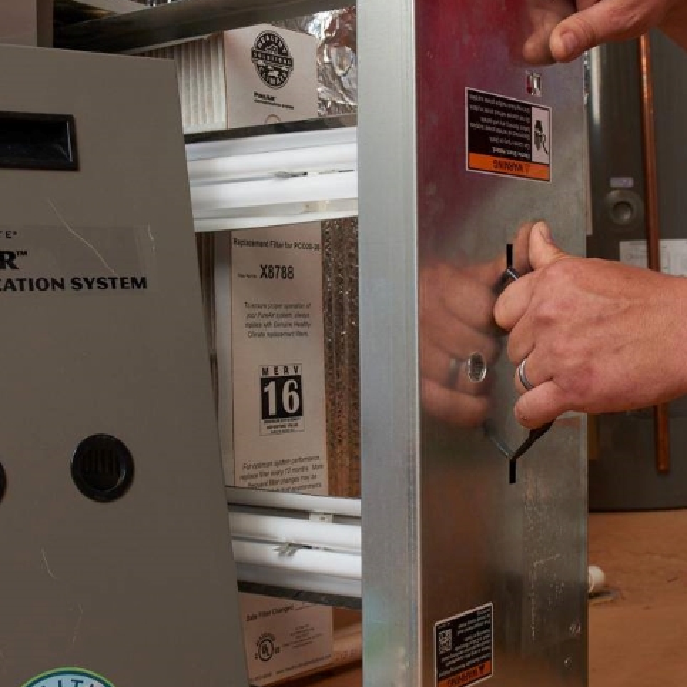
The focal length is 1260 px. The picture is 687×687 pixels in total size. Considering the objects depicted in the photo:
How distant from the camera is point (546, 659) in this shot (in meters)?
0.93

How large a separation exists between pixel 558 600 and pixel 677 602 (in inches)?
30.8

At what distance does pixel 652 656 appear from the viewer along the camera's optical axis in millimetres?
1408

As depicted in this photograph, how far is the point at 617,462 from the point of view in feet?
7.95

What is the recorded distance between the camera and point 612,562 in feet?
6.37

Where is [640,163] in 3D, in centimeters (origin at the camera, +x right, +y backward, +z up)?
(58, -242, 35)

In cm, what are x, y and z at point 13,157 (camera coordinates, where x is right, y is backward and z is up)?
(-21, -82, 12)

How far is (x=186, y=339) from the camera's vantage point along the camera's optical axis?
34.5 inches

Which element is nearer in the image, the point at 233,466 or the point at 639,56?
the point at 233,466

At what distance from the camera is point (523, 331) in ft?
2.78

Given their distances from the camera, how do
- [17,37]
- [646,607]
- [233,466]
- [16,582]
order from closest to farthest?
[16,582]
[17,37]
[233,466]
[646,607]

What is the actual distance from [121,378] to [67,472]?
72 mm

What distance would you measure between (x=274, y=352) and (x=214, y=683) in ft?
1.40

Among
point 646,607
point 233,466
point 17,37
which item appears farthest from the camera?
point 646,607

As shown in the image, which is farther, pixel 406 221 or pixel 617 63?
pixel 617 63

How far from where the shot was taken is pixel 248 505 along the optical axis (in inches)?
40.8

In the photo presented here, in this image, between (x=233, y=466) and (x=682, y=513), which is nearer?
(x=233, y=466)

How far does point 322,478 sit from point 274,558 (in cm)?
34

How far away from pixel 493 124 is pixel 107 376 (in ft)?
1.01

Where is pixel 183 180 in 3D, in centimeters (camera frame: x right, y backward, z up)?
(-11, -89, 11)

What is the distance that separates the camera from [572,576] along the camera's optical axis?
95 cm

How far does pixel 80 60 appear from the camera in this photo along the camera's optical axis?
85cm

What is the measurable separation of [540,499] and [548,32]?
1.12 ft
